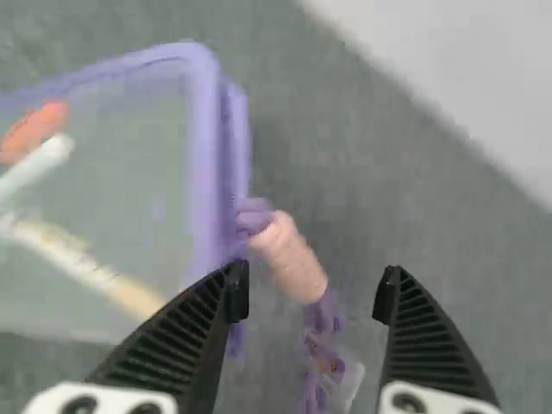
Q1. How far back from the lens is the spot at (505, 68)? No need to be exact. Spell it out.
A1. Thirty-six centimetres

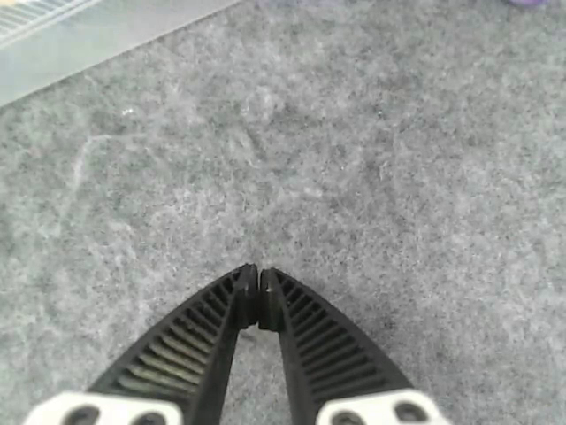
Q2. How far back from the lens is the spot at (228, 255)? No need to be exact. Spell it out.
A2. Fourteen centimetres

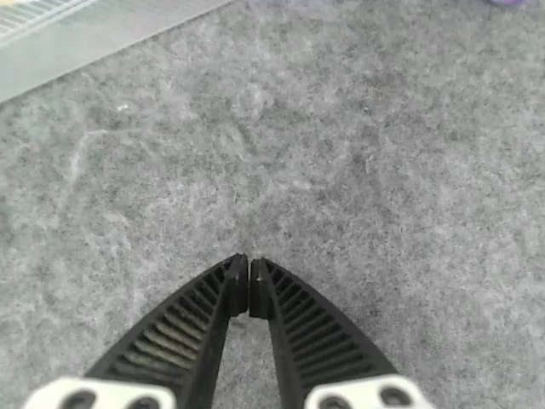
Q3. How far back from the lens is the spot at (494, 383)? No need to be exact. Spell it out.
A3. Fourteen centimetres

